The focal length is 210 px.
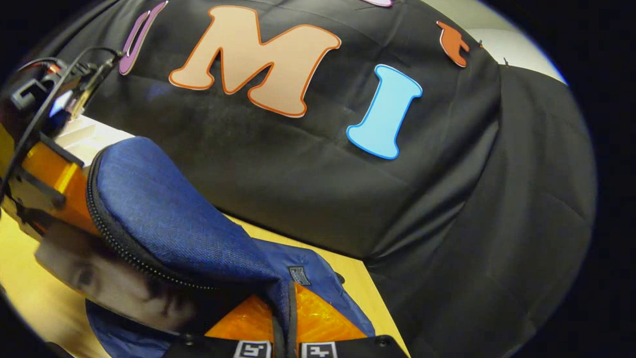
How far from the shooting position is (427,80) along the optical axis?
1.724 feet

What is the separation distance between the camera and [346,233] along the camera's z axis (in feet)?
1.979

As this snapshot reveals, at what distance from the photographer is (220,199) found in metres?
0.509

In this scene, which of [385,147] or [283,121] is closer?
[283,121]

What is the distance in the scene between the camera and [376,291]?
1.516ft

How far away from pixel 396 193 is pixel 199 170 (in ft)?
1.835

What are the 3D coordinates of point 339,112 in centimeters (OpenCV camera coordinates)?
(5.7, -19.0, 50.1)

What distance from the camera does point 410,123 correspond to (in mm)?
543

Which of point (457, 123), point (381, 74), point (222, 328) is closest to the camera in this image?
point (222, 328)

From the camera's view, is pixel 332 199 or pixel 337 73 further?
pixel 332 199

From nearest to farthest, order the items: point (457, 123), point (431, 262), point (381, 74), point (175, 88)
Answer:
point (175, 88), point (381, 74), point (457, 123), point (431, 262)

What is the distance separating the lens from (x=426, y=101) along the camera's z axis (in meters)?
0.538

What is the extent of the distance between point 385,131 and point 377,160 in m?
0.094

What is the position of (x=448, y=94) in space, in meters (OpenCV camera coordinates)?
(0.456, -0.333, 0.548)

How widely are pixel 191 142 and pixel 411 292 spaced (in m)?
0.967

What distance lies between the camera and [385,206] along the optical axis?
0.597m

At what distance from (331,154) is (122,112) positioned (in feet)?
2.178

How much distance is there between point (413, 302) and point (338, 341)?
837 mm

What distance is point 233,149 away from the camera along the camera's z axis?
0.478 m

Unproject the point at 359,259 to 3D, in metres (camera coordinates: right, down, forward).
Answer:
(0.149, 0.301, 0.640)

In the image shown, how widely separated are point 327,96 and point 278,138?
0.564ft

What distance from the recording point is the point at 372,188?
0.573 m
